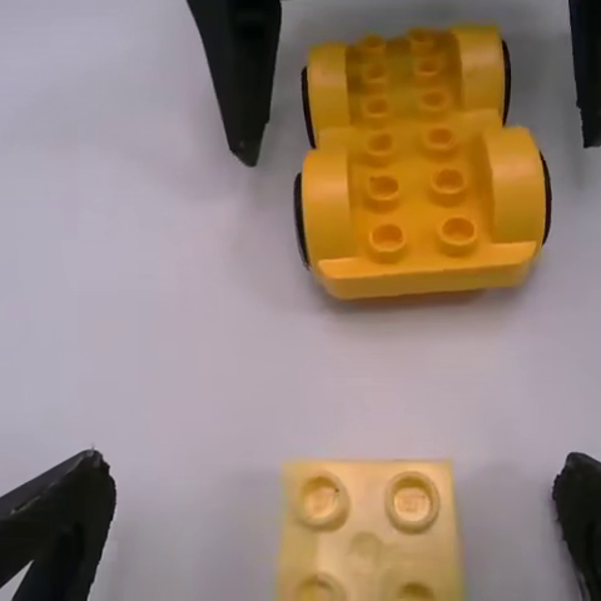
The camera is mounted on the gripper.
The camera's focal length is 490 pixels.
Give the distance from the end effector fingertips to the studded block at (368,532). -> ~0.013 m
